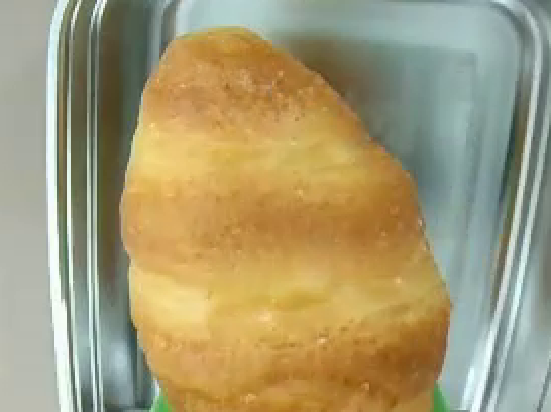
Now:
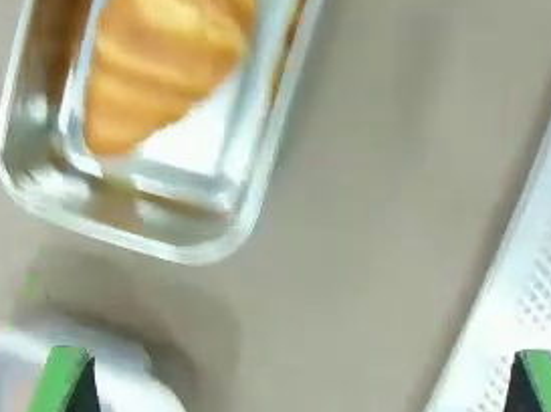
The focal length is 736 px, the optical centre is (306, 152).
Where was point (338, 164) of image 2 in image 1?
out of view
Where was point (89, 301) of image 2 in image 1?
out of view
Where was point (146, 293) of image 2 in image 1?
out of view
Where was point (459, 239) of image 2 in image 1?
out of view
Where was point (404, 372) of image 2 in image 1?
out of view
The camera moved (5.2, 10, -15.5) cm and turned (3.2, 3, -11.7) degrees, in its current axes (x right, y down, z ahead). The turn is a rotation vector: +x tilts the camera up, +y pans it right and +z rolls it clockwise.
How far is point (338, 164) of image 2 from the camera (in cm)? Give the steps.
In image 1: out of view, so can't triangulate
Estimated depth ≈ 37.9 cm
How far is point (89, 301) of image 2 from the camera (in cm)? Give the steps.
In image 1: out of view, so can't triangulate
Estimated depth ≈ 40.3 cm
